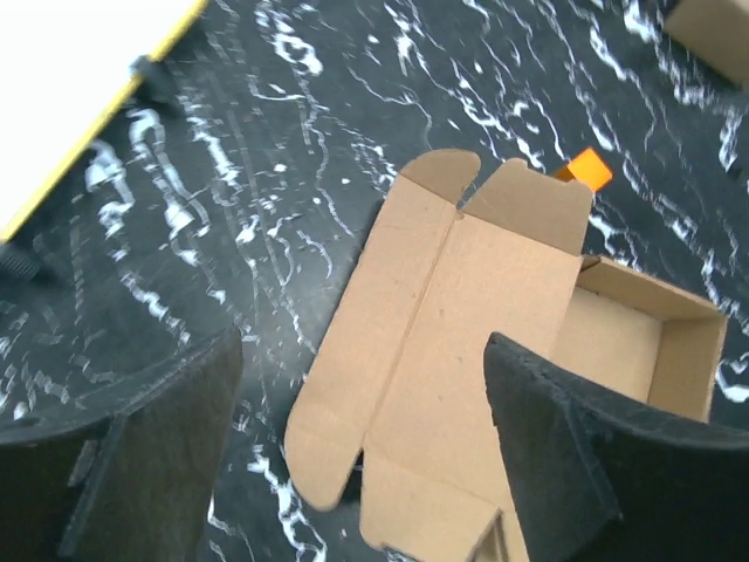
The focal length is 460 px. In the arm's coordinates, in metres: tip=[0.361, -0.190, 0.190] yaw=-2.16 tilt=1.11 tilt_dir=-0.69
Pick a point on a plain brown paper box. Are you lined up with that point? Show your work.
Plain brown paper box: at (446, 275)
Where the gripper would land if lowered straight down: (319, 364)
Offset right in the image ~ 0.083 m
Offset up in the image ~ 0.060 m
Image right, in the arm's axes = (cos(yaw), sin(yaw)) = (cos(-2.16), sin(-2.16)) = (-0.556, -0.831)
Image up, in the arm's axes = (-sin(yaw), cos(yaw)) = (0.831, -0.556)
Move = offset right * image right + offset up * image up = 0.083 * (-0.556, -0.831) + 0.060 * (0.831, -0.556) = (0.004, -0.102) m
Goal = tip + move = (0.361, -0.190) + (0.004, -0.102) = (0.365, -0.292) m
Length of the move = sqrt(0.004**2 + (-0.102)**2) = 0.102 m
Lined up (within 0.02 m)? 0.102 >= 0.02, so no
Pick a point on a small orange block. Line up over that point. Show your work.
Small orange block: at (586, 169)
Where the gripper would land if lowered straight down: (319, 364)
Offset right in the image ~ 0.198 m
Offset up in the image ~ 0.149 m
Image right, in the arm's axes = (cos(yaw), sin(yaw)) = (cos(-2.16), sin(-2.16)) = (-0.556, -0.831)
Image up, in the arm's axes = (-sin(yaw), cos(yaw)) = (0.831, -0.556)
Move = offset right * image right + offset up * image up = 0.198 * (-0.556, -0.831) + 0.149 * (0.831, -0.556) = (0.014, -0.247) m
Goal = tip + move = (0.361, -0.190) + (0.014, -0.247) = (0.375, -0.437) m
Length of the move = sqrt(0.014**2 + (-0.247)**2) = 0.247 m
Lined up to begin with (within 0.02 m)? 0.247 >= 0.02, so no
